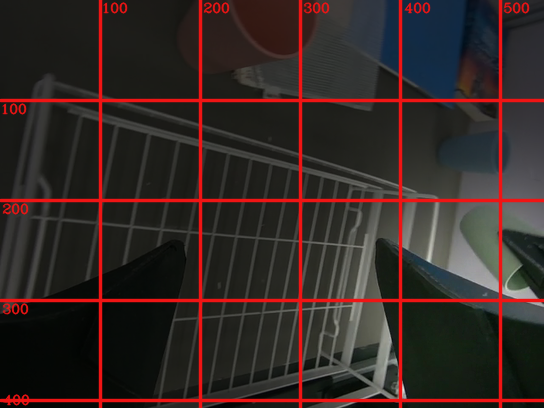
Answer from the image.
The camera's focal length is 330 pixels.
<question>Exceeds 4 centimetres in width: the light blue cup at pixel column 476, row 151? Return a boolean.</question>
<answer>True</answer>
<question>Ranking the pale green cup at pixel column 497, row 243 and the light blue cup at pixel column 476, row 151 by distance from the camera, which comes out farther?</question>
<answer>The light blue cup</answer>
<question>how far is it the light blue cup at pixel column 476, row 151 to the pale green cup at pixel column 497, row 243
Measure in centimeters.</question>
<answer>23.6 centimetres</answer>
